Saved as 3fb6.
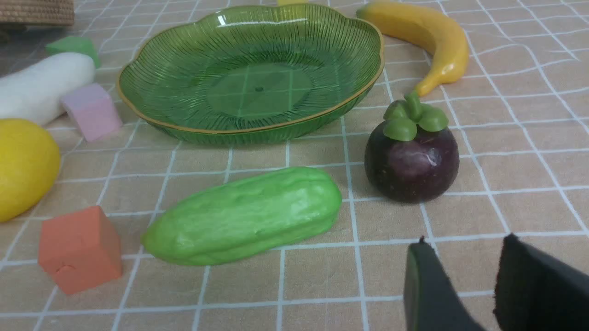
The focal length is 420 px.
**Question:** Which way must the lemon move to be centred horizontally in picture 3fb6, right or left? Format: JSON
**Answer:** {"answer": "right"}

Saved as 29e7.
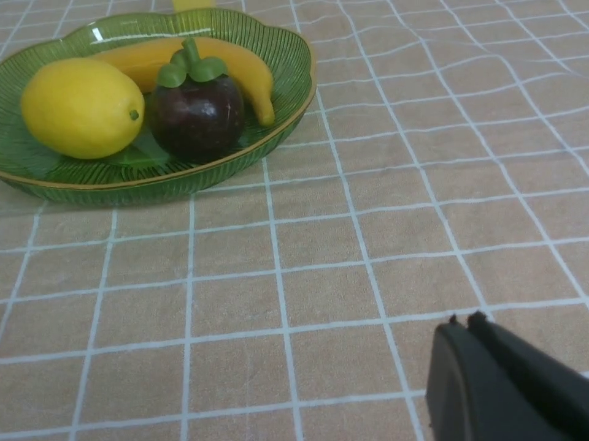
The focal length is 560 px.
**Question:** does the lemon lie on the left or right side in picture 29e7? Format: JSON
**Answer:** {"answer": "left"}

